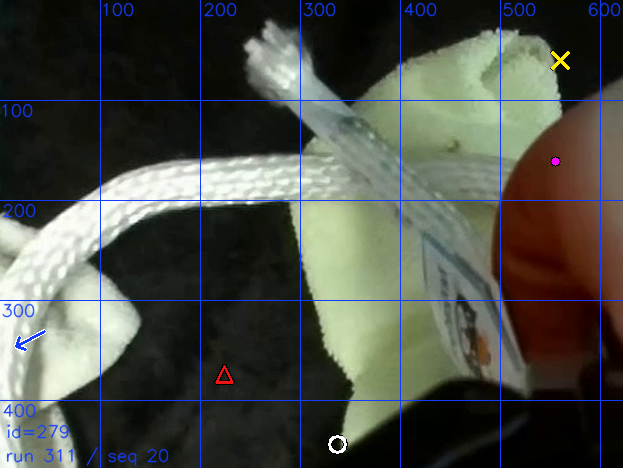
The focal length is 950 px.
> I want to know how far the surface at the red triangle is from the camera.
288 mm
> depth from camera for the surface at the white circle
289 mm
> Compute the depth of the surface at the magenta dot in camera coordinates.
150 mm
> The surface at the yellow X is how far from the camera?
275 mm
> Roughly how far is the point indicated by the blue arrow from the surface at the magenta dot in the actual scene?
169 mm
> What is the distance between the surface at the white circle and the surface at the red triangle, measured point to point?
39 mm
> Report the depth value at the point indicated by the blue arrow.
267 mm
